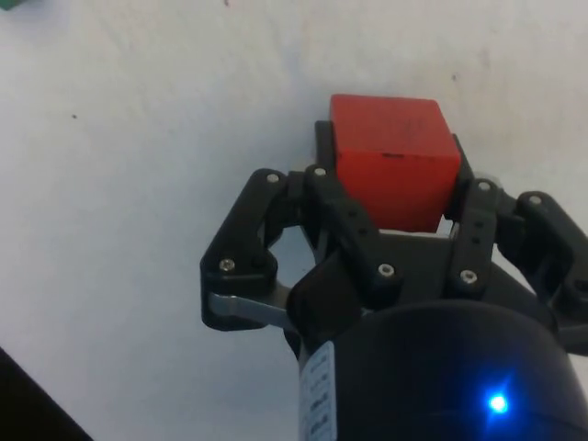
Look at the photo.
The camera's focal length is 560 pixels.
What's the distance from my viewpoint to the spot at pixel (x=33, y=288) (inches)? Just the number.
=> 15.9
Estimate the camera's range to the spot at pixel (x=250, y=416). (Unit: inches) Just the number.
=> 18.7
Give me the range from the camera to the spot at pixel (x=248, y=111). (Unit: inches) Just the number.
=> 12.3
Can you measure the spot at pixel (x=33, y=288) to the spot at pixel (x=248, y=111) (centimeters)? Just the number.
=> 21.4
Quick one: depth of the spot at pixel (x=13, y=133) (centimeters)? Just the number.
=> 33.2
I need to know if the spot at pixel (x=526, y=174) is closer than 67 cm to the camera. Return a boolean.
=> True
